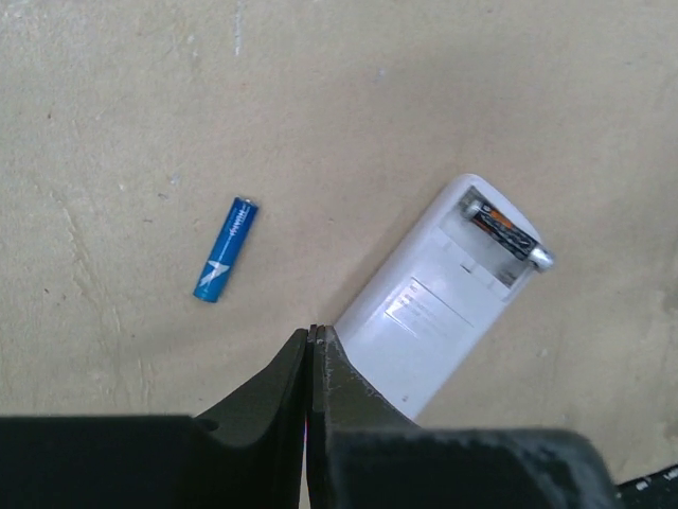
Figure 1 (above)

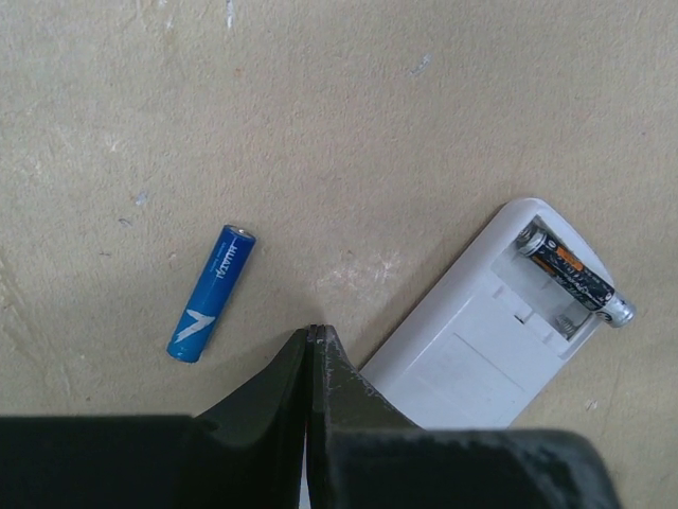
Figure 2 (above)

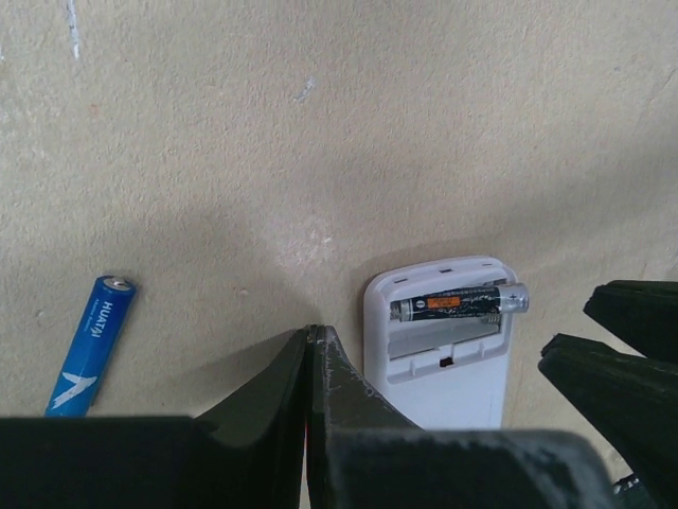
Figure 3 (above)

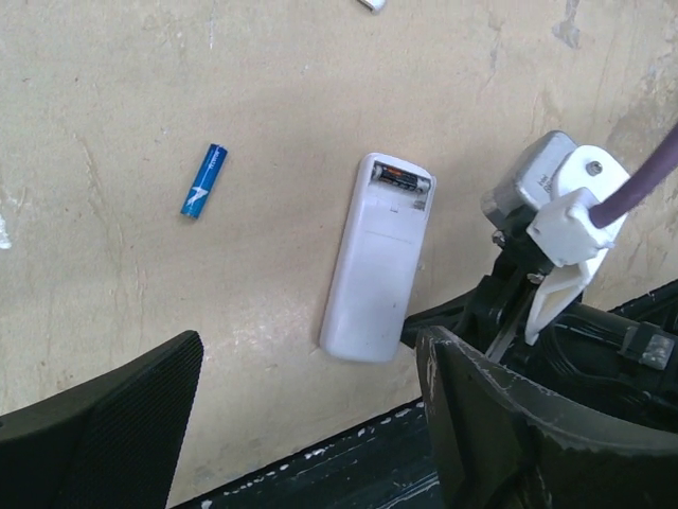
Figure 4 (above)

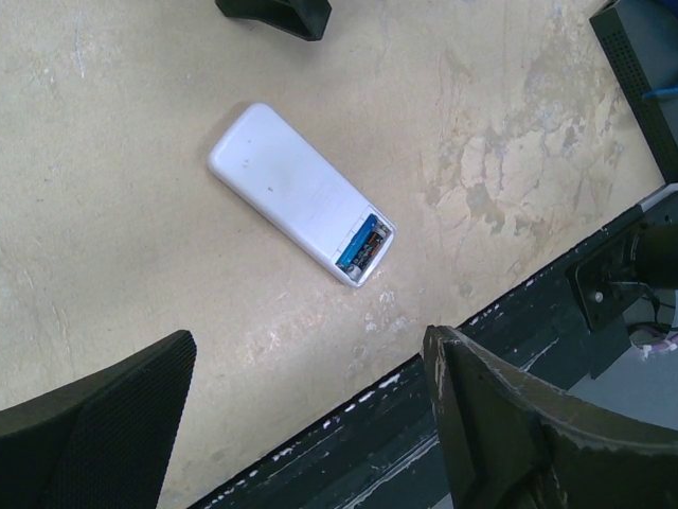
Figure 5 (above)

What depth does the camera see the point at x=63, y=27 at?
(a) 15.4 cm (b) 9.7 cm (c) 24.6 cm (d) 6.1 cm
c
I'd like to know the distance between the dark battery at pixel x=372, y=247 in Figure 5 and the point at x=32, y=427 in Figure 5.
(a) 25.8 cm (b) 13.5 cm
a
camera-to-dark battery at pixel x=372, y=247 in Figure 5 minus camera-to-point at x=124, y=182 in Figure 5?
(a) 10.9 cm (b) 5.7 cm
b
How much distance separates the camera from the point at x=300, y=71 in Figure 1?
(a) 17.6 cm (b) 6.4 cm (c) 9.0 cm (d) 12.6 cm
a
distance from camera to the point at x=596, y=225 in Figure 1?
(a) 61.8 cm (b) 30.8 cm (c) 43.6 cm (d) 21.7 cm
d
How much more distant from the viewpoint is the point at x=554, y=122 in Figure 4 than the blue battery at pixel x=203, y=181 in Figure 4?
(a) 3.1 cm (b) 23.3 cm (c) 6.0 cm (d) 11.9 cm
d
